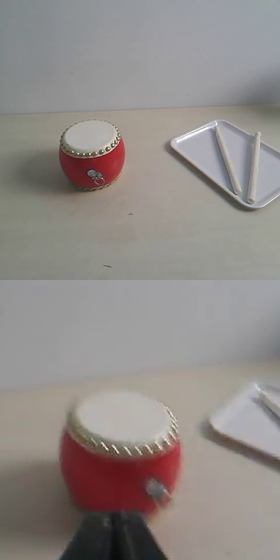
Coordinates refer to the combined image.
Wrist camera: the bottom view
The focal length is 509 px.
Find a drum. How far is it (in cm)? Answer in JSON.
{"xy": [119, 451], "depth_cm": 49.7}
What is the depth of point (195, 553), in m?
0.53
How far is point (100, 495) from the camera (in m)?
0.53
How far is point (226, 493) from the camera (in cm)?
61.0
